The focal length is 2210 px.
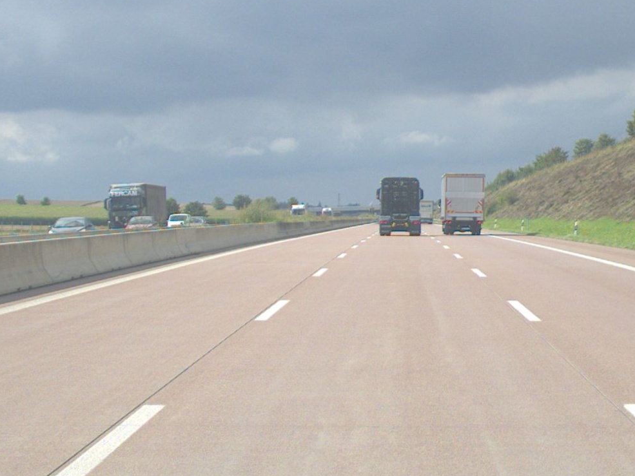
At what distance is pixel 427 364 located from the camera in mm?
20549

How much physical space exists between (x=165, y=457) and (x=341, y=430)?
181 cm

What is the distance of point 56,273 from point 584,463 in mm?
27293

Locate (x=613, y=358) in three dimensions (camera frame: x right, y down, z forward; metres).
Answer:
(2.87, 1.17, 21.38)

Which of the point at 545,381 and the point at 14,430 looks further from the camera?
the point at 545,381

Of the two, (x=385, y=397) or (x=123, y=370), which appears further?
(x=123, y=370)

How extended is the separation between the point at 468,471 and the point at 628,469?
0.93m

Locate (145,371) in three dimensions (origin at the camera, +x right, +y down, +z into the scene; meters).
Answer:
(-1.52, 1.17, 19.59)

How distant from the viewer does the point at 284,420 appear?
15333 millimetres

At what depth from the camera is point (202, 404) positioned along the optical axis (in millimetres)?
16499

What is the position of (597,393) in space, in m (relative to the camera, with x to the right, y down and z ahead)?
(2.23, 1.23, 17.52)

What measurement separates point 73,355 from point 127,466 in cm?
915

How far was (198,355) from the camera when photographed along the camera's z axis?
70.7ft

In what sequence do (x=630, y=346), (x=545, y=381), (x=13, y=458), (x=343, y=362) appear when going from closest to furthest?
(x=13, y=458) < (x=545, y=381) < (x=343, y=362) < (x=630, y=346)

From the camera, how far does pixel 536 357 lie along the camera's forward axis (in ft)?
70.2

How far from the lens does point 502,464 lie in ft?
42.3

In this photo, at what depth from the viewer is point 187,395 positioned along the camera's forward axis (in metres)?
17.2

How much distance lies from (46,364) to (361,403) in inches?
182

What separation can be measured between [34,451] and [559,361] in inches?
338

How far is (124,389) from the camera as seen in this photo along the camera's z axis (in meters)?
17.9

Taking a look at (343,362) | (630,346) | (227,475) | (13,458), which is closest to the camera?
(227,475)

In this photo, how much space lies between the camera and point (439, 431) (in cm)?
1458

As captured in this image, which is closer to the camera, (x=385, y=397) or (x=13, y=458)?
(x=13, y=458)
